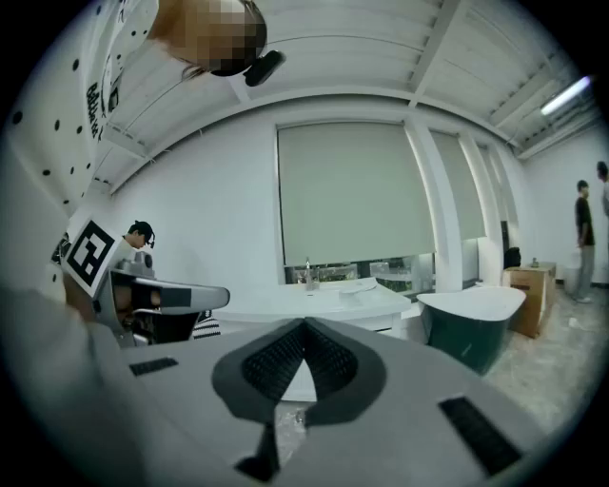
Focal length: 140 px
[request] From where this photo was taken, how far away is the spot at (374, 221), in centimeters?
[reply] It's roughly 123.5 centimeters from the lens.
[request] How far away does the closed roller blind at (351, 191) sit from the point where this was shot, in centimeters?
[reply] Looks like 126.3 centimeters.
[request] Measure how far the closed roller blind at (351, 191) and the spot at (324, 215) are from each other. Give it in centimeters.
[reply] About 35.4 centimeters apart.
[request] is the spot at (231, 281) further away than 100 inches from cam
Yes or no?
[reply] No
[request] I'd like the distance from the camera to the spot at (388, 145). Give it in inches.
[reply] 48.9 inches, roughly.
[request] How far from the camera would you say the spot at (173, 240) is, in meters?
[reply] 1.229 meters or so.
